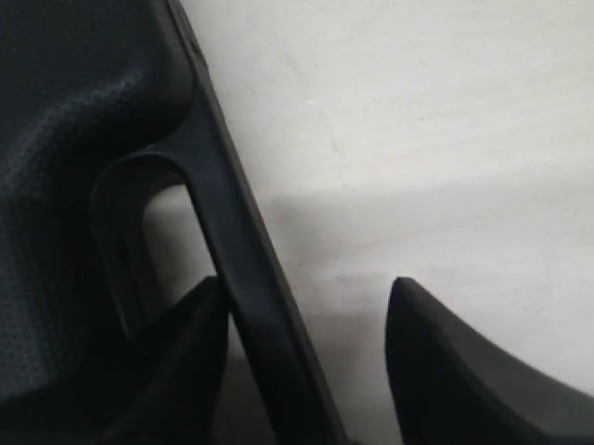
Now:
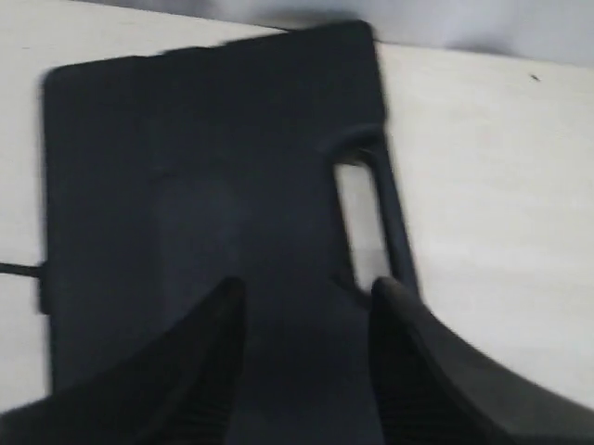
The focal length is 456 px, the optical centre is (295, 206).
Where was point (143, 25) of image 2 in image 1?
out of view
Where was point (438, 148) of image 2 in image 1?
out of view
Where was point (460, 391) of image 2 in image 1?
on the gripper
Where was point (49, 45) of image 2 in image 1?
out of view
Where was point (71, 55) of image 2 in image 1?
out of view
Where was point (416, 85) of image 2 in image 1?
out of view
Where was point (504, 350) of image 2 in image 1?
out of view
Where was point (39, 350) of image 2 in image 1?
out of view
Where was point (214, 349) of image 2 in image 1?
on the gripper
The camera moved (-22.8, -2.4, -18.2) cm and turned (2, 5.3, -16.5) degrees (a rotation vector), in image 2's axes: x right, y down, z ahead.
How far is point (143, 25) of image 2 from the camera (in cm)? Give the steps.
Match in image 1: out of view, so can't triangulate
Depth by eye: about 35.1 cm
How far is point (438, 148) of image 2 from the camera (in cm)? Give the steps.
Match in image 1: out of view, so can't triangulate
Depth by eye: about 34.8 cm
